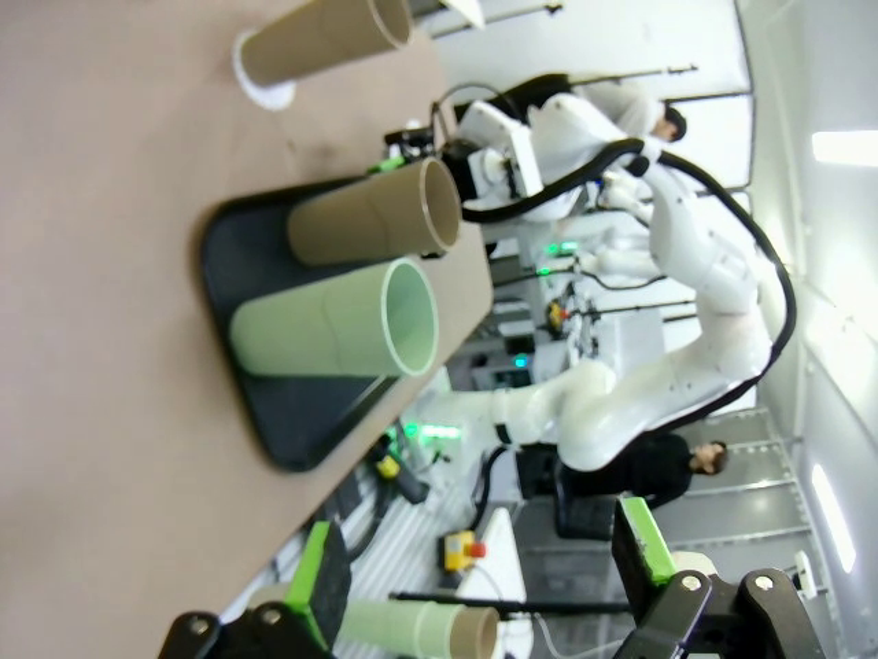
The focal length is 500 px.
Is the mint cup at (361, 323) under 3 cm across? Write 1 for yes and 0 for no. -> 0
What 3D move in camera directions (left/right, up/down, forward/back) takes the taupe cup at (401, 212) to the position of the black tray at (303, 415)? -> Left by 10.3 cm, down by 18.3 cm, forward by 6.9 cm
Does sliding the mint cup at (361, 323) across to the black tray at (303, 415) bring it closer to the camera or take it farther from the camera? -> Farther
